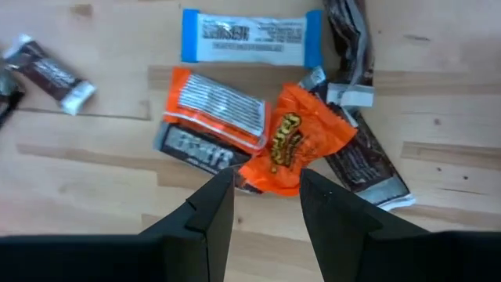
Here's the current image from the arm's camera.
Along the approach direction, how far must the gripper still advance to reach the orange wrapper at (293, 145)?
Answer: About 4.8 centimeters.
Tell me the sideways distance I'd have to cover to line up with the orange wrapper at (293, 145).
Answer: Right: 1.6 centimeters.
